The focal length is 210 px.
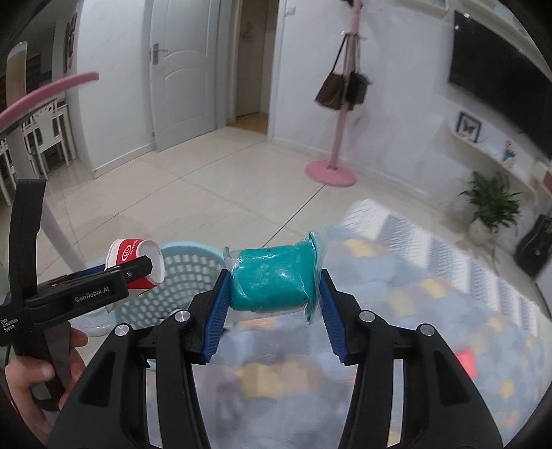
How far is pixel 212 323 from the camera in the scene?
2.97 inches

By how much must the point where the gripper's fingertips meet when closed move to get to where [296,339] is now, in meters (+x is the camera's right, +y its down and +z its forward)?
(0.023, 0.098, 0.094)

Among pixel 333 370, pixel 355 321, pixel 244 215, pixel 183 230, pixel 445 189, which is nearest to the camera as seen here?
pixel 355 321

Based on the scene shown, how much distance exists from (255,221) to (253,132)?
4.858 feet

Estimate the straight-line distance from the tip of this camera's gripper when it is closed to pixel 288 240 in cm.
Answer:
80.0

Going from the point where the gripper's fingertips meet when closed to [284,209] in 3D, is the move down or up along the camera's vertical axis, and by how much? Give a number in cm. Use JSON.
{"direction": "up", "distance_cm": 11.4}

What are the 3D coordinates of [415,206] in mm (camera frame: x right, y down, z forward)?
(993, -131, 1272)

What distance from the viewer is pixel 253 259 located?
0.11 m

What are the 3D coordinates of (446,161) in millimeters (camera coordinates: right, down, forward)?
(1195, -442, 1088)

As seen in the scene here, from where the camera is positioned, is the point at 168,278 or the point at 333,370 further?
the point at 168,278

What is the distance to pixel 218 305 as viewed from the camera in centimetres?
8.8

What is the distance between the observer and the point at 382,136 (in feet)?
4.27

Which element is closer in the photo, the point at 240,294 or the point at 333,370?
the point at 240,294

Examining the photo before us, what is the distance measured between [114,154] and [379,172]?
2.20 metres

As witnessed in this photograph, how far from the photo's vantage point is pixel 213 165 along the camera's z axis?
144.7cm

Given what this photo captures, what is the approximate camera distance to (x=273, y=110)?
1.67 meters

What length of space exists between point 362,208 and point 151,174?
1442 millimetres

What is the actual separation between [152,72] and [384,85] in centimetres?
179.2

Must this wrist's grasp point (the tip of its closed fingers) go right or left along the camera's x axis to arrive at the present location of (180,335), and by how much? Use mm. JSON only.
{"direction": "left", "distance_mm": 35}

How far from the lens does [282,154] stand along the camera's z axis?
166.9 cm

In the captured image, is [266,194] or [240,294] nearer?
[240,294]

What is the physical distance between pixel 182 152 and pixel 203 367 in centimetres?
179.1

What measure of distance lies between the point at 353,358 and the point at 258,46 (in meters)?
3.43

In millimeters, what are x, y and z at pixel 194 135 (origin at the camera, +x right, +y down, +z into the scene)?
(-847, -912, 1942)

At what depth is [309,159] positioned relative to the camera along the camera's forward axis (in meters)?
1.64

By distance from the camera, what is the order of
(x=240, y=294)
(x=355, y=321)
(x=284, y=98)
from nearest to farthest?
1. (x=355, y=321)
2. (x=240, y=294)
3. (x=284, y=98)

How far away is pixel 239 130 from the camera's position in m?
2.17
